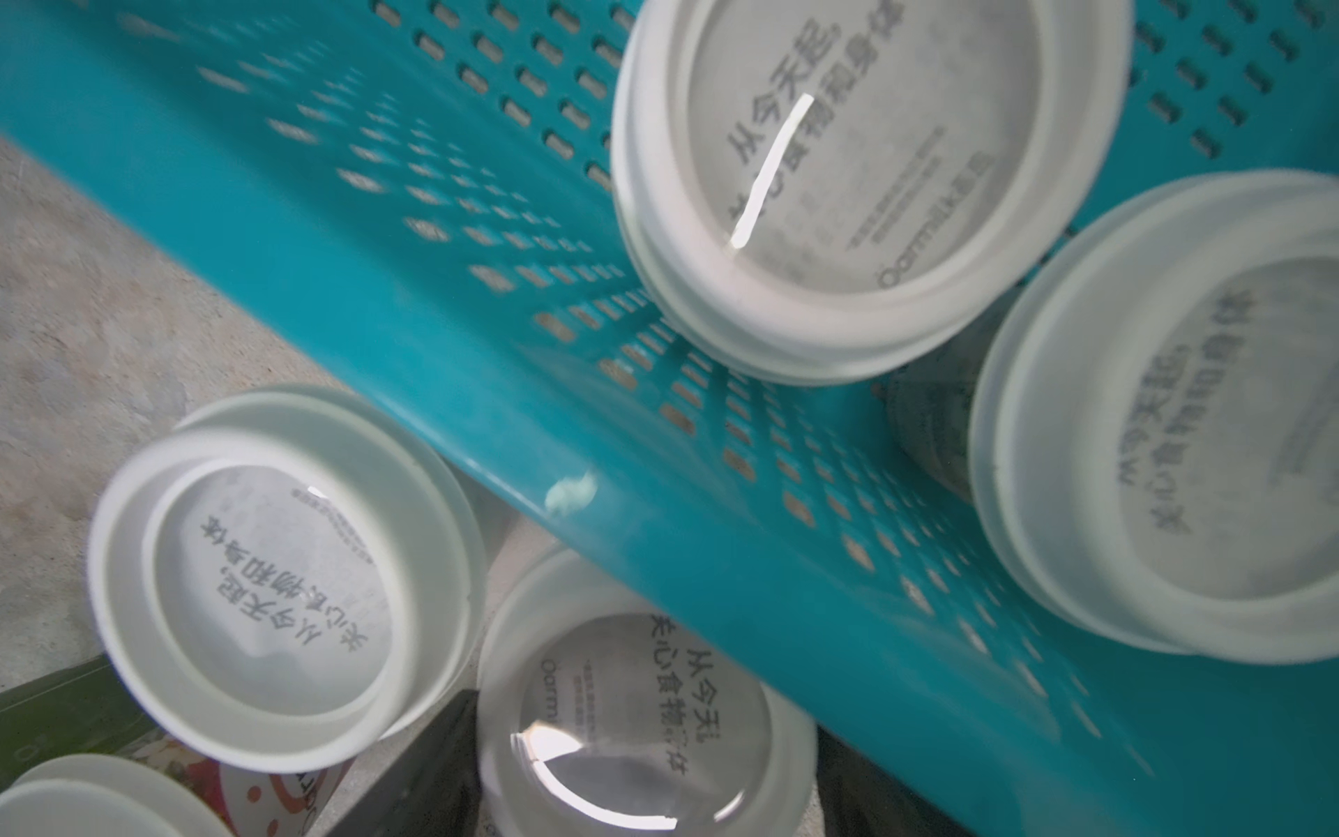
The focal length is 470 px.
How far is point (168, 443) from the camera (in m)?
0.08
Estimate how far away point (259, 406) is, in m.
0.09
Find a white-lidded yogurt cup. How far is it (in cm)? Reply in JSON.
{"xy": [290, 562], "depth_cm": 9.6}
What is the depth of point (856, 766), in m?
0.07
